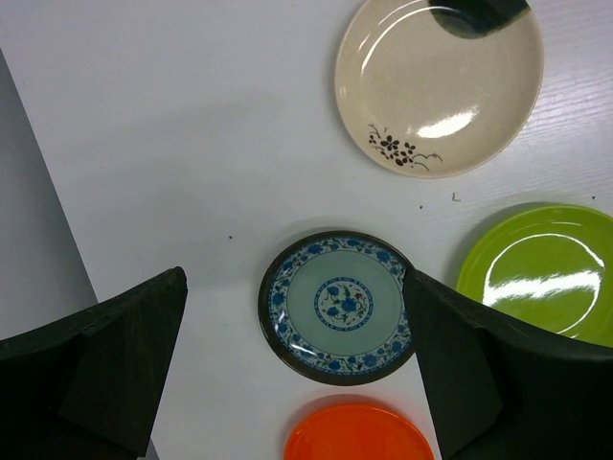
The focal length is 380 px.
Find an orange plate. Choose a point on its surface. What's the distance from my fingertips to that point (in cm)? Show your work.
Where the fingertips would meet: pixel (293, 277), depth ≈ 14.9 cm
Orange plate: pixel (351, 431), depth ≈ 37.9 cm
Forward = object depth − fingertip depth = 37.9 − 14.9 = 23.0 cm
Right of the fingertips ≈ 4.9 cm
Down from the fingertips ≈ 18.6 cm
Distance = √(forward² + right² + down²) = √(23.0² + 4.9² + 18.6²) = 30.0 cm
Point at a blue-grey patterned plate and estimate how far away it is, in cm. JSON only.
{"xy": [332, 313], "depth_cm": 35.0}
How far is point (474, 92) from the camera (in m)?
0.292
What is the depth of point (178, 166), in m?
0.336
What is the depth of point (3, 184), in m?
0.368
